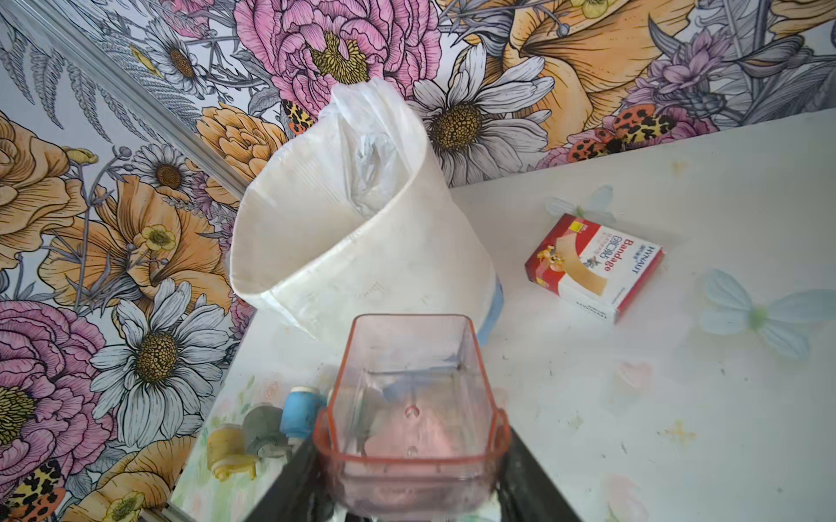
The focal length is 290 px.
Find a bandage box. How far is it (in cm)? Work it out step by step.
Location: (593, 263)
Opposite edges: (572, 302), (611, 228)
Span in pixels = √((611 - 572)² + (302 - 228)²) = 84 px
Physical span ≈ 11.2 cm
Distance from the camera = focal length · physical span / span in pixels = 290 · 11.2 / 84 = 38.7 cm
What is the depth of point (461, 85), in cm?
49.2
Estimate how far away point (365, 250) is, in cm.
24.7
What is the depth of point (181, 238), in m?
0.704
